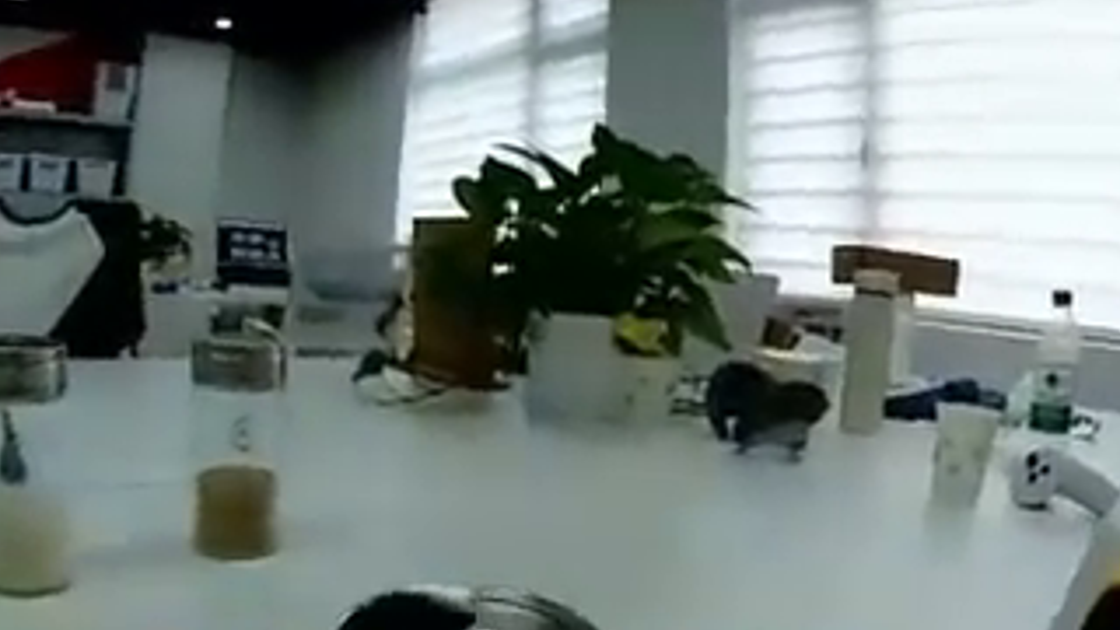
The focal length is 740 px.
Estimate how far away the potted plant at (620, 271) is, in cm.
91.7
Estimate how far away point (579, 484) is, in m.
0.611
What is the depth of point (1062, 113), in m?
1.529
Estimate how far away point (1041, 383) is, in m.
0.746
